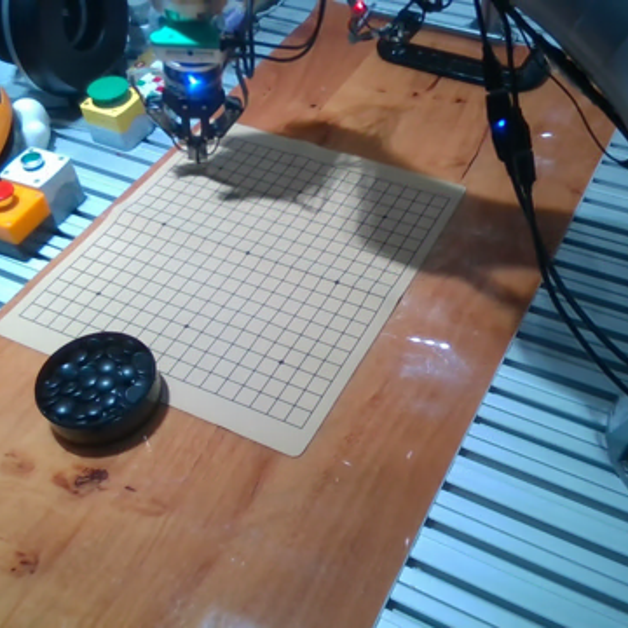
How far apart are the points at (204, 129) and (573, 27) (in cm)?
66.8
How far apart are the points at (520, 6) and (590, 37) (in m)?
0.065
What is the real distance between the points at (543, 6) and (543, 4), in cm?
0.2
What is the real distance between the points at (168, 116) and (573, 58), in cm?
67.4
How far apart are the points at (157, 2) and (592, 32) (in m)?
0.571
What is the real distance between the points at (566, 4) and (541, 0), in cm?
2.0
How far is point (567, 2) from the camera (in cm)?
57.3
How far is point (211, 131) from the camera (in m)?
1.140
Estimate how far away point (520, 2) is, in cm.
60.4
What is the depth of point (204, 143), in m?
1.151
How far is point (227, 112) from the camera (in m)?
1.113
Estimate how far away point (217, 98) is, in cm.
109.1
